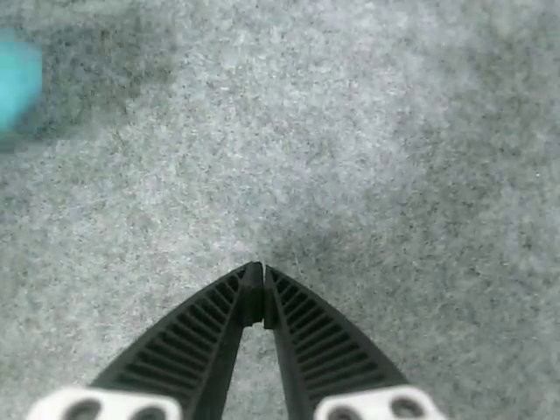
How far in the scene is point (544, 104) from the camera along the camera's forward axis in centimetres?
13.5

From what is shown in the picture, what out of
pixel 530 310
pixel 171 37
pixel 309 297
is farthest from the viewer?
pixel 171 37

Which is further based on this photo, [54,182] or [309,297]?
[54,182]

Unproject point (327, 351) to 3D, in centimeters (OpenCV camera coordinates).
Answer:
(0.9, 3.2, 9.0)

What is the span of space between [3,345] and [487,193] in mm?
180

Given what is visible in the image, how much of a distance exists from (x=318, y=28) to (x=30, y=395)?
168 millimetres

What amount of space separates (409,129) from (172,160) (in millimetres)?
85

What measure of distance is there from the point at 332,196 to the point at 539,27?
9.3cm

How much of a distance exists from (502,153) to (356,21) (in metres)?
0.07

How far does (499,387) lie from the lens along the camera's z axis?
0.417ft

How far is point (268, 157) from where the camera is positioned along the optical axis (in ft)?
0.47

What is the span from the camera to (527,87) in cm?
13.6

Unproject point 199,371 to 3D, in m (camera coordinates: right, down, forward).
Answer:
(-0.019, 0.034, 0.084)

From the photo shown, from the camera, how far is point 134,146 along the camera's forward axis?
5.76 inches

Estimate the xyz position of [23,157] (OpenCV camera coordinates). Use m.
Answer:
(-0.101, -0.020, 0.150)

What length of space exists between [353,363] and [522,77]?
0.12 metres

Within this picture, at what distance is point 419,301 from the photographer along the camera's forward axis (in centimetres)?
13.2

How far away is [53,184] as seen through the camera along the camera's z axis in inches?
5.81

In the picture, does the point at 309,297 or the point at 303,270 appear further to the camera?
the point at 303,270

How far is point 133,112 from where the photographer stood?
0.15 meters

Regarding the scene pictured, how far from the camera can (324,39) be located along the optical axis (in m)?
0.14

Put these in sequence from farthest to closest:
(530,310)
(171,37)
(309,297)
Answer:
(171,37)
(530,310)
(309,297)

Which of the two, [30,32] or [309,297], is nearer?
[309,297]
